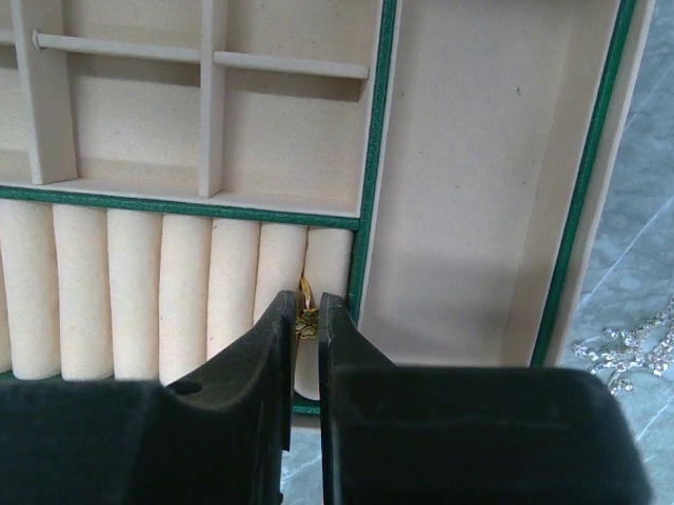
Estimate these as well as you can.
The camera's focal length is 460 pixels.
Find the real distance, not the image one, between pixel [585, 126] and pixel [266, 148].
Close to 9.8 cm.
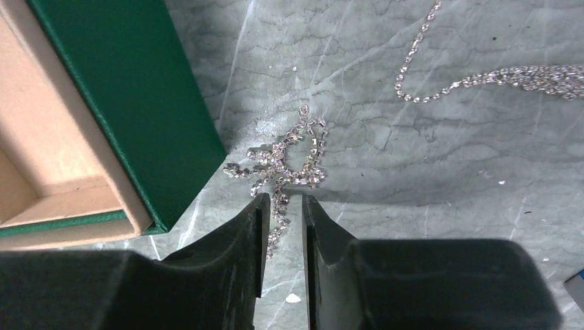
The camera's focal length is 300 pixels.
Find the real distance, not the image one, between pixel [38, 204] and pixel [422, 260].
Close to 14.7 cm.
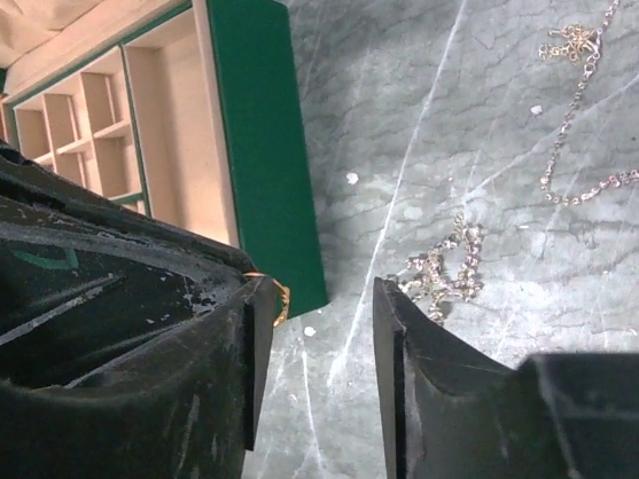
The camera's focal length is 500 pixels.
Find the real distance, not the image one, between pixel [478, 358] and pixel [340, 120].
Close to 20.2 cm.
